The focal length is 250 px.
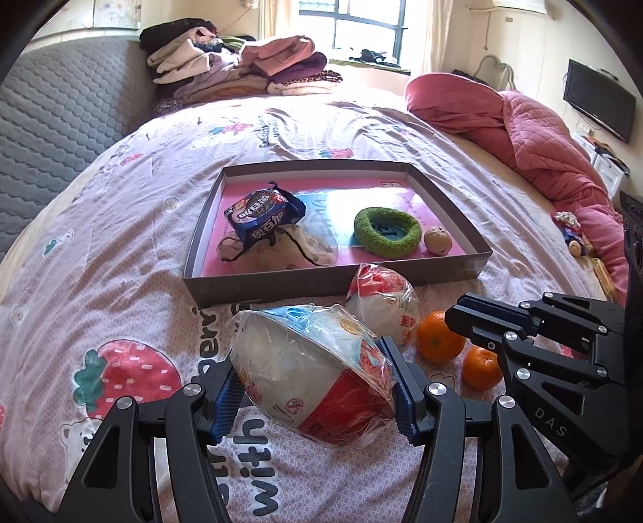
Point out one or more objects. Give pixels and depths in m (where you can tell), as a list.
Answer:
- grey box (322,282): 0.201 m
- plastic-wrapped instant noodle bowl (310,374): 0.070 m
- green ring (386,231)
- small beige ball (438,241): 0.233 m
- drawstring pouch (273,254): 0.202 m
- red quilt (543,137)

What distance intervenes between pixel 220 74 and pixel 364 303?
1.320 metres

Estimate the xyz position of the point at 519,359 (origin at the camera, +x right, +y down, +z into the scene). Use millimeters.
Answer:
(96, 39, 84)

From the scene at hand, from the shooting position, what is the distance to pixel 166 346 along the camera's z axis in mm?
170

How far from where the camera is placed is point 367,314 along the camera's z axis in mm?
150

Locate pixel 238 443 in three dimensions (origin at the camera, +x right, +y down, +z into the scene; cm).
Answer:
(-5.1, 10.8, 12.8)

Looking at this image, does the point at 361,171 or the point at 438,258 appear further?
the point at 361,171

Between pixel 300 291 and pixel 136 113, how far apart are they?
1.221 m

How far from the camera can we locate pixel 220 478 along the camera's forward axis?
0.111 m

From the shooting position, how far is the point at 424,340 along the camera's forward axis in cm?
16.8

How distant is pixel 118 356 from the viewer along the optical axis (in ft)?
0.486

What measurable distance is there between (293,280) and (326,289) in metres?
0.030

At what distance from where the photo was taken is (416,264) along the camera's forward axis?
8.07 inches

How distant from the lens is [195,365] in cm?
16.0

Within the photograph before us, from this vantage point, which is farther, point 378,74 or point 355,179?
point 378,74

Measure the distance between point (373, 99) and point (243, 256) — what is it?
3.719 feet

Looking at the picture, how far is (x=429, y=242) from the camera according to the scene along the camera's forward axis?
0.238 m

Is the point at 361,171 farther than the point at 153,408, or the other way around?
the point at 361,171
